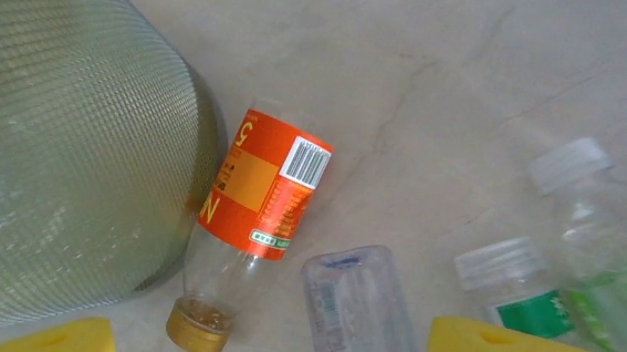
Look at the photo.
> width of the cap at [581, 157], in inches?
I'd say 0.7 in.
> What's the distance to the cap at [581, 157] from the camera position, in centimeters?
Approximately 21.1 cm.
